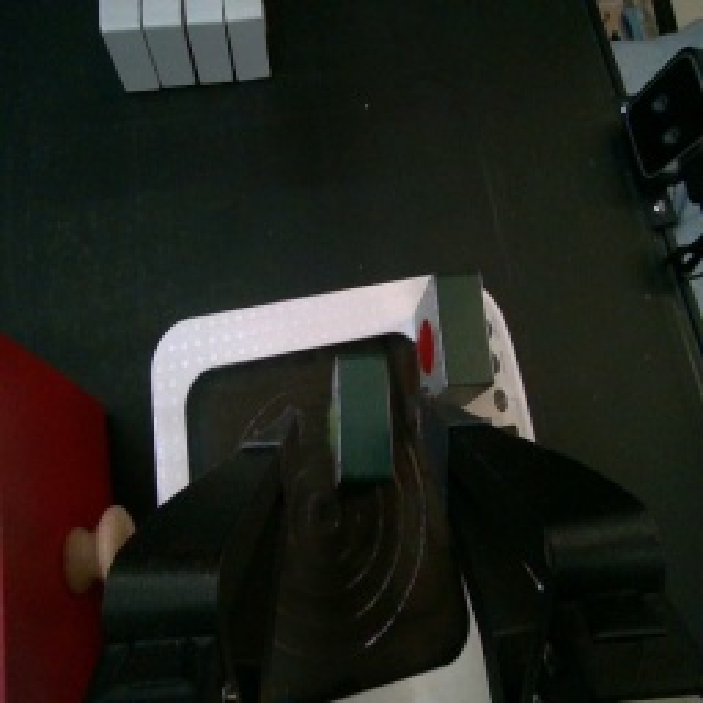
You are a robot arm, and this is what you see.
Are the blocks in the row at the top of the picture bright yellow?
No, they're white.
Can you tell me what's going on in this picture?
Black gripper fingers reach over a white-framed toy stove with a dark top, with dark green blocks on and beside it, a red object with a wooden knob to the left, and a row of white blocks on the dark table behind.
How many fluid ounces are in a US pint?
16 US fluid ounces
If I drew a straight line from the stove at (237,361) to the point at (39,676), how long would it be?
11 cm
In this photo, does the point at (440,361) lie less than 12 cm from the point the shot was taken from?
no
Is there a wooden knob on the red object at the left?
Yes, there is.
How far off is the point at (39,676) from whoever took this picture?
12 cm
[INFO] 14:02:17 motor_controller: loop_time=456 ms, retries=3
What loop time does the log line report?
The log line reports a loop time of 456 ms.
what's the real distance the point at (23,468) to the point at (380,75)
24 cm
